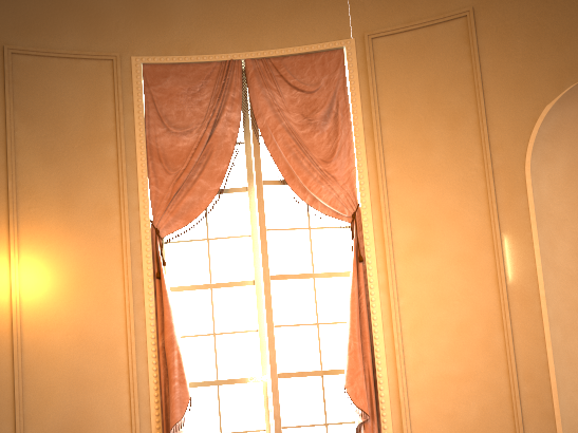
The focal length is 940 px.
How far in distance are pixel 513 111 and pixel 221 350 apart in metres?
2.30

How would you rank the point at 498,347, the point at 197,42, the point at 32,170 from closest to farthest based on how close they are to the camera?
the point at 498,347
the point at 32,170
the point at 197,42

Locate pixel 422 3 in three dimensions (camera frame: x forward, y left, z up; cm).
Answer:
(603, -84, 132)

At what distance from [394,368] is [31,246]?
228 cm

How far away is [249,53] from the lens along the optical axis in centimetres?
619

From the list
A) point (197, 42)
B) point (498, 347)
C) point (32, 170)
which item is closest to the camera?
point (498, 347)

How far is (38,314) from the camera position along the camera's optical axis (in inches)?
217

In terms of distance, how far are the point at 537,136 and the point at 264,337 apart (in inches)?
80.7

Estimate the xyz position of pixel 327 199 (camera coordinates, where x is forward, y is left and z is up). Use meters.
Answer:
(5.84, -0.24, 0.10)

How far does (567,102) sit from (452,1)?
3.25 ft

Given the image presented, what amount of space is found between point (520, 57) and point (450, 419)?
218 cm

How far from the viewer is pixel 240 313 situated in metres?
5.94

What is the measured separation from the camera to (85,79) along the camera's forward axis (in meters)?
6.03

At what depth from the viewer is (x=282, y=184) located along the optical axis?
6067 millimetres

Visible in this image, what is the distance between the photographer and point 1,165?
5696 mm

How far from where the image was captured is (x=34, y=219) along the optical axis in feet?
18.6

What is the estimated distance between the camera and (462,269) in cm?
553

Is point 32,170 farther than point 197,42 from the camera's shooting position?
No

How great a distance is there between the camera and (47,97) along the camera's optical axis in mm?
5923

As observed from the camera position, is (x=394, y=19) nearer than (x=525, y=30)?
No

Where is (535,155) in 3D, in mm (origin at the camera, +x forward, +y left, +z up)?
(5522, -1444, 353)

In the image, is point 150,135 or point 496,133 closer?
point 496,133

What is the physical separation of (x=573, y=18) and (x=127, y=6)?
278cm
